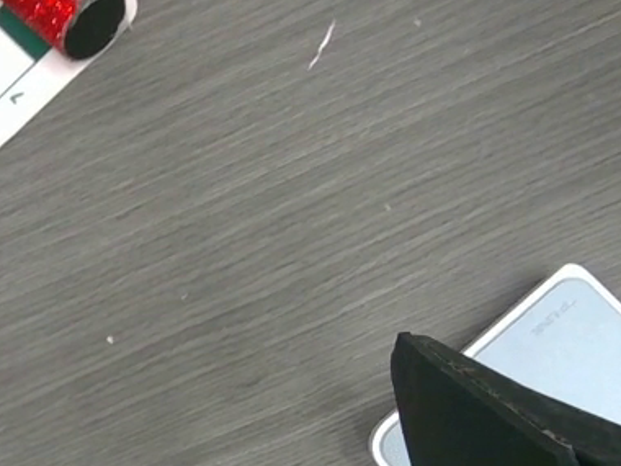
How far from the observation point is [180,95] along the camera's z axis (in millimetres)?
317

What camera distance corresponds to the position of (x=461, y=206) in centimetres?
30.2

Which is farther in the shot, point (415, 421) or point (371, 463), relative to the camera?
point (371, 463)

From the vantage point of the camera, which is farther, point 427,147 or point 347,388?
point 427,147

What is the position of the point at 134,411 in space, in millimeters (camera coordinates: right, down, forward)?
(-73, 73, 281)

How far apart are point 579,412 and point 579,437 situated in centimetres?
1.3

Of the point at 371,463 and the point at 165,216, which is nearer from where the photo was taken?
the point at 371,463

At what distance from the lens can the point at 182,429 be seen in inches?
11.00

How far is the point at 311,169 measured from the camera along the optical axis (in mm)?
307

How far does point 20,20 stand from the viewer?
1.071ft

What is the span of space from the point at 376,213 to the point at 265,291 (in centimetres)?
5.6

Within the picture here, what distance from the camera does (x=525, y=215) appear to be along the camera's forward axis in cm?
30.1

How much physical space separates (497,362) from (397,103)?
11.7cm

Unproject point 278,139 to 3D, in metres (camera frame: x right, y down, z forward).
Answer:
(-0.015, -0.040, 0.311)

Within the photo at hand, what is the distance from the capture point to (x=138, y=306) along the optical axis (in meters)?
0.292

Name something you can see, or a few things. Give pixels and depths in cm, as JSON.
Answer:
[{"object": "switch", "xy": [571, 360], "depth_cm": 26.4}]

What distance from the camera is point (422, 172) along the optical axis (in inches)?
12.06

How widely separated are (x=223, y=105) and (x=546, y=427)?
0.244 metres
